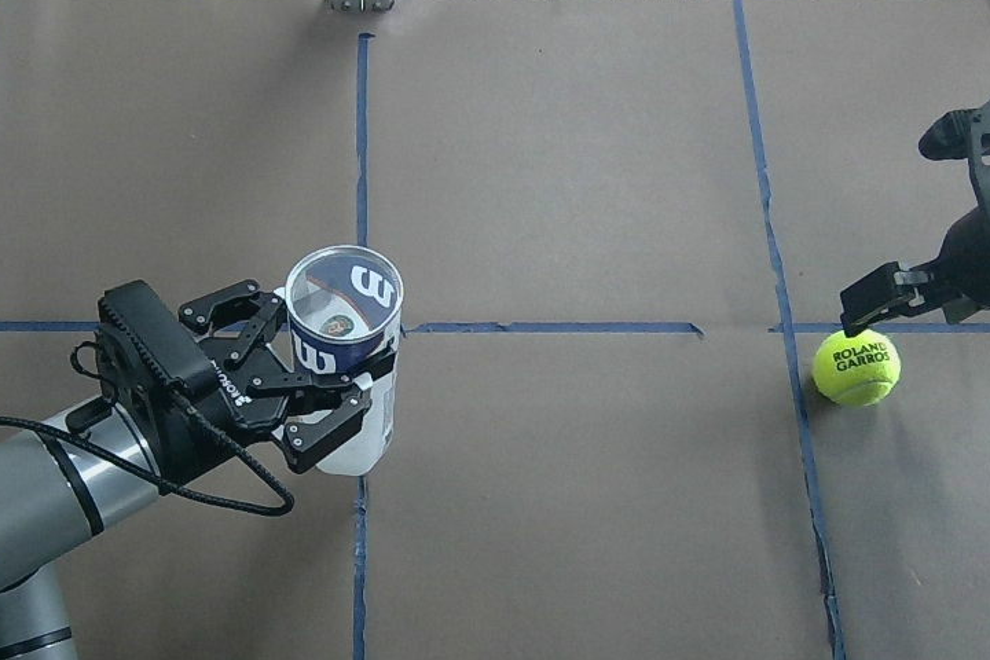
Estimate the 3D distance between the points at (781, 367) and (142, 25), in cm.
73.9
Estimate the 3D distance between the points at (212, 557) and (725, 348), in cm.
50.4
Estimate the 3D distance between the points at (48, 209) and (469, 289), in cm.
41.8
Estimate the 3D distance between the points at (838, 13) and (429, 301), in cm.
56.7
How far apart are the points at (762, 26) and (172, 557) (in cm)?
82.2
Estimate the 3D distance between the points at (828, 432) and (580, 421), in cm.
22.1
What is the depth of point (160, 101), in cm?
98.5
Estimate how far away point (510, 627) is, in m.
0.798
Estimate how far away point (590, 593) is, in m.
0.813
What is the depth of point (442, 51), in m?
1.017
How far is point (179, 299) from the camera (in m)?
0.904
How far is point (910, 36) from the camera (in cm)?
102.6
